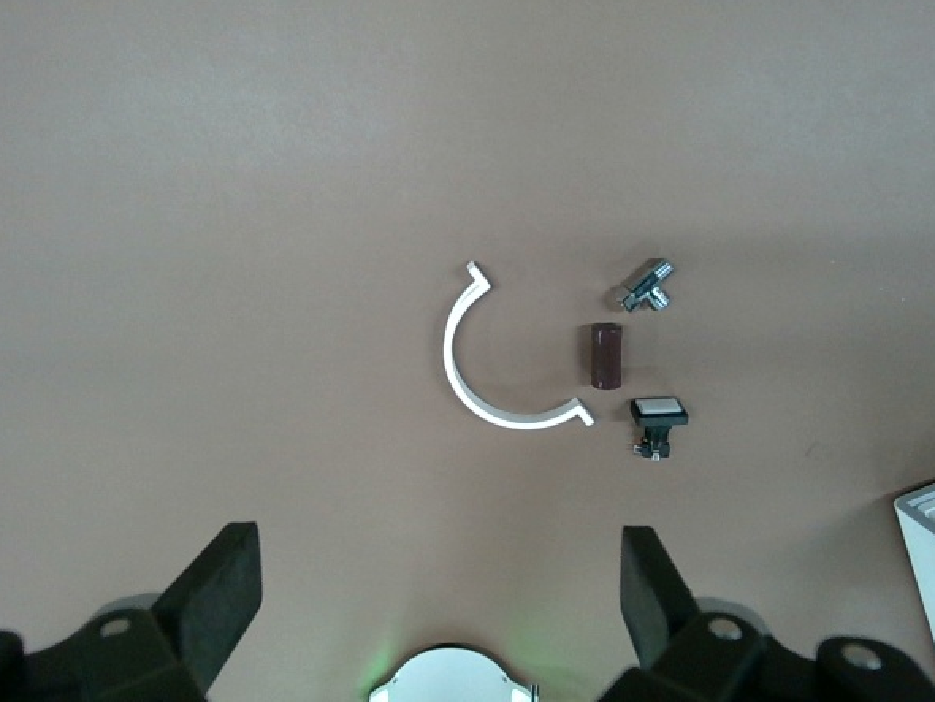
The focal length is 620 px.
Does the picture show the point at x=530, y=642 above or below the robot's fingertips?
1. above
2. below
2.

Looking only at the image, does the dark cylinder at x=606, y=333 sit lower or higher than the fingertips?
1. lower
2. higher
2.

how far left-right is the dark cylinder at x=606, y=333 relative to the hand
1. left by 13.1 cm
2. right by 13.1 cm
2.

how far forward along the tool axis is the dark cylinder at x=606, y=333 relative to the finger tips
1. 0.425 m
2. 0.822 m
1.

